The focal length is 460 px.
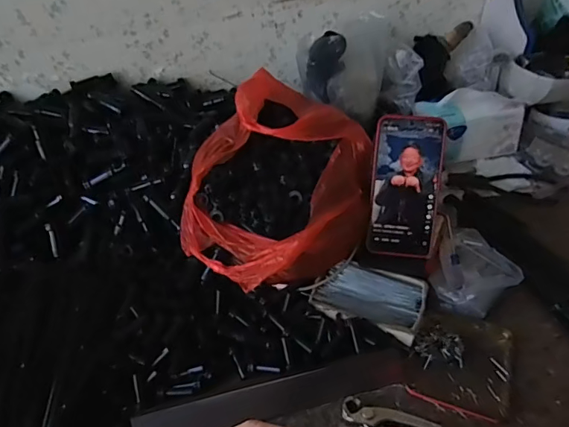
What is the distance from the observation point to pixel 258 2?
0.758 metres

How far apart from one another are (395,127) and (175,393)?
0.390 m

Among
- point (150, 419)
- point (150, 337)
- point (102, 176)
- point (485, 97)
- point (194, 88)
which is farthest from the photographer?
point (194, 88)

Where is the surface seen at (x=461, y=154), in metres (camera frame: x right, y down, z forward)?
(0.284, -0.094, 0.765)

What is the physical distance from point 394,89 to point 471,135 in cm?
14.7

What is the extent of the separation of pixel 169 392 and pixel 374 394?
0.216m

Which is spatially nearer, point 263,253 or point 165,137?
point 263,253

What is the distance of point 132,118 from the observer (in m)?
0.686

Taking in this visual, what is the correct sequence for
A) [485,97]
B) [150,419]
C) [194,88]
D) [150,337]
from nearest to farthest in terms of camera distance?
[150,419] → [150,337] → [485,97] → [194,88]

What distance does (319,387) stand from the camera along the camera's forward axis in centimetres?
49.9

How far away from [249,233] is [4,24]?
0.492 m

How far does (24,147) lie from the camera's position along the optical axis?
25.83 inches

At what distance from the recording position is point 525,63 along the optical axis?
0.772 meters

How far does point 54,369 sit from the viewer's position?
0.457 meters

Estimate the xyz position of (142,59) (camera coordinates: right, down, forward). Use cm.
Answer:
(-23.4, -25.2, 75.9)

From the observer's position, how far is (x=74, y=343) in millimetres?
479

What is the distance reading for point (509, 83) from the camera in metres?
0.801

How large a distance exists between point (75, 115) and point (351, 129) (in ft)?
1.349

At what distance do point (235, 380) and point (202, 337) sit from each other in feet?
0.201

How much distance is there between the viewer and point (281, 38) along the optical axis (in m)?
0.806

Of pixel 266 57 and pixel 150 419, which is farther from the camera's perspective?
pixel 266 57

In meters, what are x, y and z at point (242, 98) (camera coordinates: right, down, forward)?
(-0.051, -0.136, 0.553)

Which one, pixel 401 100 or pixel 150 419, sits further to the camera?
pixel 401 100
